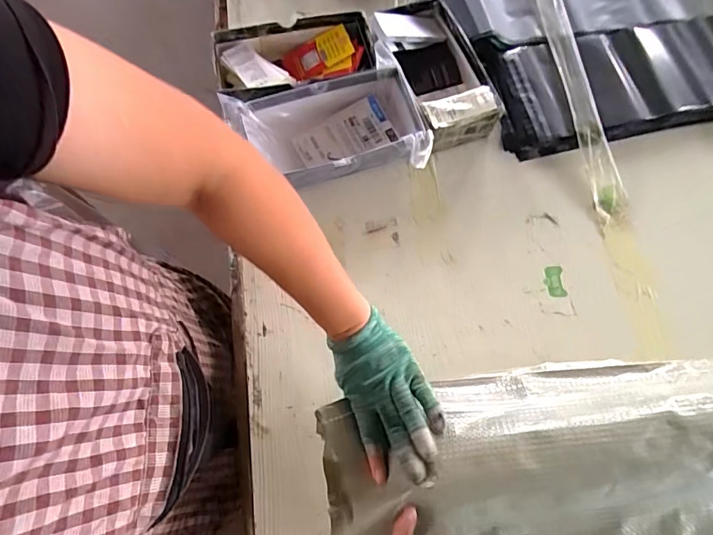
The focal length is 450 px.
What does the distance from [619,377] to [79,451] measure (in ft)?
1.61

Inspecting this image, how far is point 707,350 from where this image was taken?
0.53 m

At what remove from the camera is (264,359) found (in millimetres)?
531

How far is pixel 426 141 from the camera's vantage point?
1.870 ft

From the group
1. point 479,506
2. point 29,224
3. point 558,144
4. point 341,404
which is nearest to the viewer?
point 29,224

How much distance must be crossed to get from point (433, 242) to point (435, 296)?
0.243ft

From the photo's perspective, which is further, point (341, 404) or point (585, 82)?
point (585, 82)

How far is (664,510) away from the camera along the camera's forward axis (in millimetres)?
426

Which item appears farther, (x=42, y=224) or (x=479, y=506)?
(x=479, y=506)

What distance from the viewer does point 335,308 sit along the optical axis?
0.45 metres

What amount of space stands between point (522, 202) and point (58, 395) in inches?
21.64

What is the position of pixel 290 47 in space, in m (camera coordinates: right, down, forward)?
(-0.095, -0.316, 0.661)

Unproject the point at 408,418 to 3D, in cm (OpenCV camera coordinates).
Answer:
(4.9, 14.3, 42.9)

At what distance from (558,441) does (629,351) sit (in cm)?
17.7

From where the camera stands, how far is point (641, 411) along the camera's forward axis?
1.455 ft

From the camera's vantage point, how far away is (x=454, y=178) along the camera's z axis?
0.62 metres

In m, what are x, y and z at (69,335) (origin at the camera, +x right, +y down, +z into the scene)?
(-0.157, 0.037, 0.242)

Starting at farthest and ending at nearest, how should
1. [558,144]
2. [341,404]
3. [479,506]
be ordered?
[558,144]
[341,404]
[479,506]

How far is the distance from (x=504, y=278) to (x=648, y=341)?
17.5cm

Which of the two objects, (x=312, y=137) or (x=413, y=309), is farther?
(x=312, y=137)

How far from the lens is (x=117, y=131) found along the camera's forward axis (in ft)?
1.00

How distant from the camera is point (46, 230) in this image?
23.1cm
